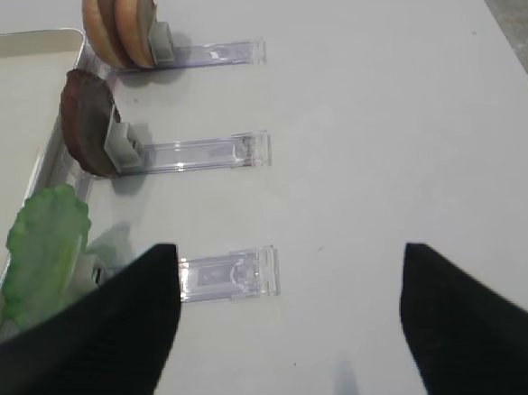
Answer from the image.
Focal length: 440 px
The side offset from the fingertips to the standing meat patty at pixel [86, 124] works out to 0.16 m to the left.
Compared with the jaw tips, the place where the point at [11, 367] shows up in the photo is lower.
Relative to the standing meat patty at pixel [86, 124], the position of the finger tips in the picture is lower.
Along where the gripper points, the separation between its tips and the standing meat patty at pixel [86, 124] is 0.24 m.
